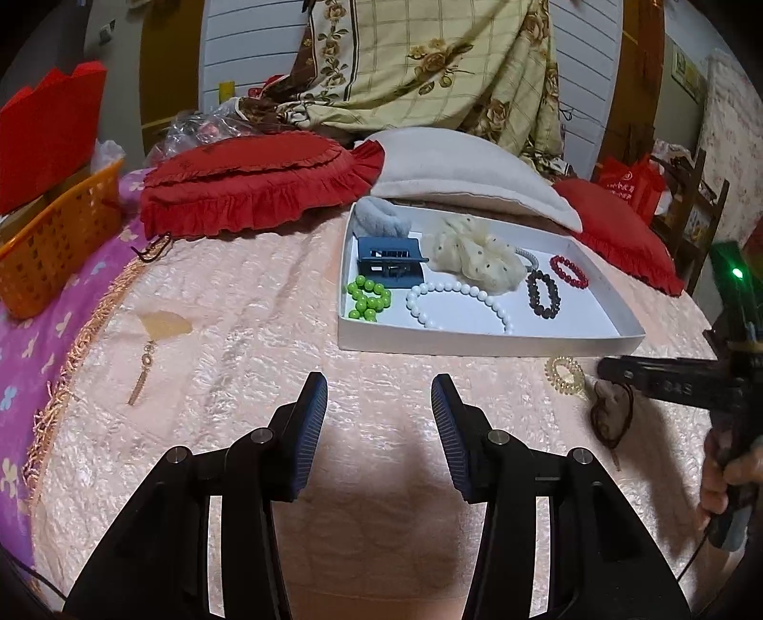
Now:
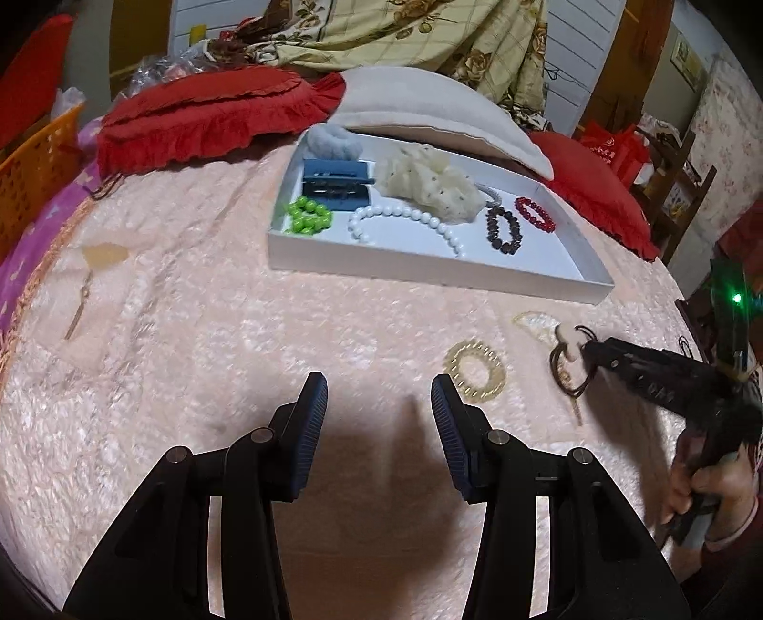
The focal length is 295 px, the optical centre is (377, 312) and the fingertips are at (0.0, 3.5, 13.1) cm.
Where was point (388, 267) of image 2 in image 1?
[447, 345]
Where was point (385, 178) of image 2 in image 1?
[433, 252]
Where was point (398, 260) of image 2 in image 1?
[457, 339]
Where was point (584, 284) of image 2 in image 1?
[620, 340]
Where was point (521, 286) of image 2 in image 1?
[564, 351]
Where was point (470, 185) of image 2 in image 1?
[512, 254]
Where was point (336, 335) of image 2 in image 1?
[407, 412]
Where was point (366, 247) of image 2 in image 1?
[430, 331]
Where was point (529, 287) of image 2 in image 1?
[571, 351]
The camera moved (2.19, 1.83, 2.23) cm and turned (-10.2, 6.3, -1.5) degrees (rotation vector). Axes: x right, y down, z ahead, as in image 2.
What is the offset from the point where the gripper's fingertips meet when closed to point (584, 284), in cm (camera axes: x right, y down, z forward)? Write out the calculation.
Same point in image 1: (620, 340)
Lens distortion: too large to triangulate
Depth ≈ 22.8 cm
Right of the camera ≈ 19.7 cm
Down from the camera ≈ -2.7 cm
Offset = (right, down, depth) - fingertips = (19.7, -2.7, 22.8) - (0.0, 3.5, 13.1) = (19.7, -6.2, 9.7) cm
Between the fingers? no
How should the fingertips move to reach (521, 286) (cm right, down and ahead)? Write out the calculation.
Same point in image 1: (564, 351)
Lens distortion: too large to triangulate
Depth ≈ 22.4 cm
Right of the camera ≈ 12.0 cm
Down from the camera ≈ -2.2 cm
Offset = (right, down, depth) - fingertips = (12.0, -2.2, 22.4) - (0.0, 3.5, 13.1) = (12.0, -5.7, 9.3) cm
Between the fingers? no
